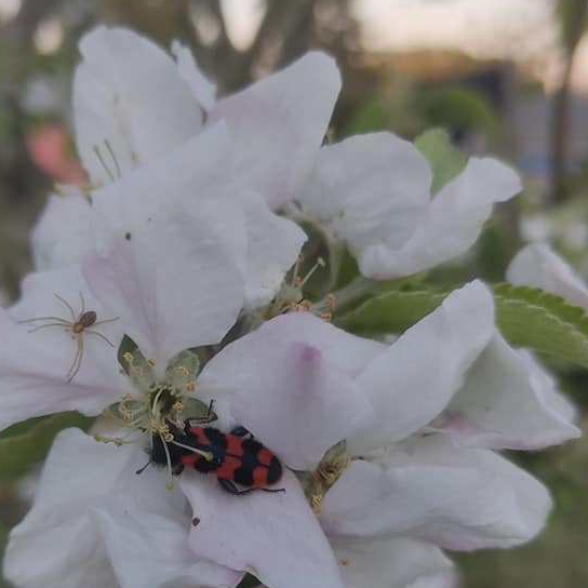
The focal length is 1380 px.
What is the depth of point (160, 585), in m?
0.14
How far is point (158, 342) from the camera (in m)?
0.15
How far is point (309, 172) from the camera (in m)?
0.16
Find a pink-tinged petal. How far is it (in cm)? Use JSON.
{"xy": [173, 249], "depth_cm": 14.5}
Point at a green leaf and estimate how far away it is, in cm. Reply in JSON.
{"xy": [511, 318], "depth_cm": 15.4}
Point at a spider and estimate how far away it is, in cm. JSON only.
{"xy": [74, 329], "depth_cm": 15.1}
